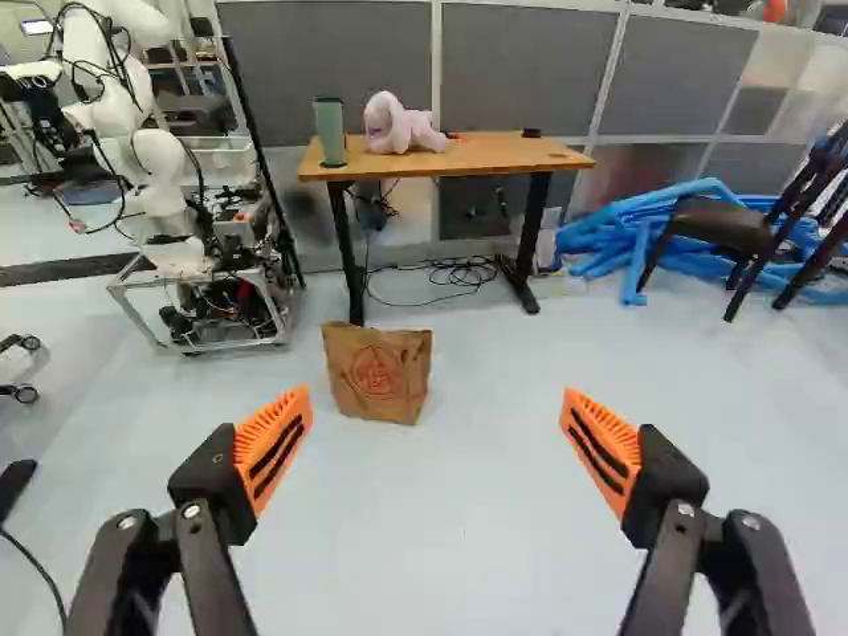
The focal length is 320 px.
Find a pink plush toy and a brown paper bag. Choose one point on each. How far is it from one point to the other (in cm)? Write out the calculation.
Pink plush toy: pixel (402, 126), depth: about 113.2 cm
Brown paper bag: pixel (376, 372), depth: about 107.7 cm
Gap across the image: about 88.4 cm
Depth gap = 113.2 - 107.7 = 5.5 cm
Straight-line distance = sqrt(gap across the image^2 + depth gap^2) = sqrt(88.4^2 + 5.5^2) = 88.6 cm
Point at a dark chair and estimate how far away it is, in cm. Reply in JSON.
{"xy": [724, 228], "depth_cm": 139.6}
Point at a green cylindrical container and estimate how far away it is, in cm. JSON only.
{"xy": [329, 129], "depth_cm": 102.8}
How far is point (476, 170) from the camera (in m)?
1.102
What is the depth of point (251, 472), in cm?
12.2
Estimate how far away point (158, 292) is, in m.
1.629
